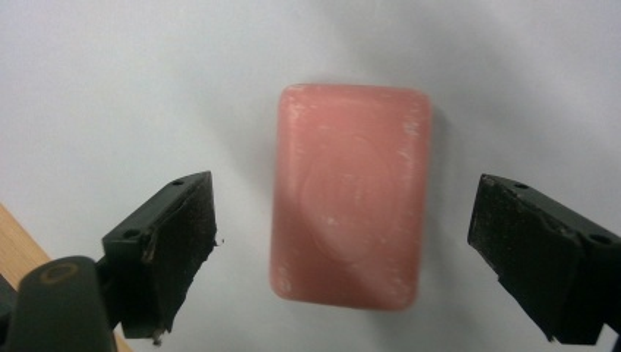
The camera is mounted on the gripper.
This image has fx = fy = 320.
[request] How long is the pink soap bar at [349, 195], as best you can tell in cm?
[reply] Roughly 8 centimeters.
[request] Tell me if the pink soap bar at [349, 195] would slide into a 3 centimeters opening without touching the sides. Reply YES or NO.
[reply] NO.
